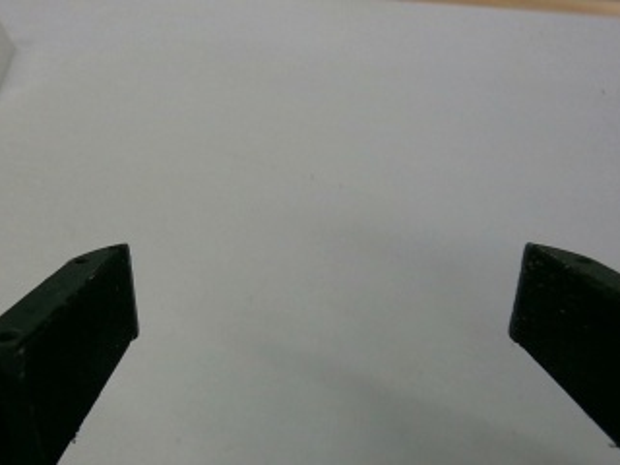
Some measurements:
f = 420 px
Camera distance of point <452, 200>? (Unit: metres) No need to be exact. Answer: about 0.19 m
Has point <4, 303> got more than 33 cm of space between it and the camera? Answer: no
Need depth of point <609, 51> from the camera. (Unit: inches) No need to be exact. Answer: about 11 in
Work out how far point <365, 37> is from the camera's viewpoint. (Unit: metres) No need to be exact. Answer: about 0.30 m
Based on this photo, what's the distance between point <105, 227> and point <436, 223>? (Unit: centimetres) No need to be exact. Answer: about 15 cm
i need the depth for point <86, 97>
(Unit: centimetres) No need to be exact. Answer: about 26 cm
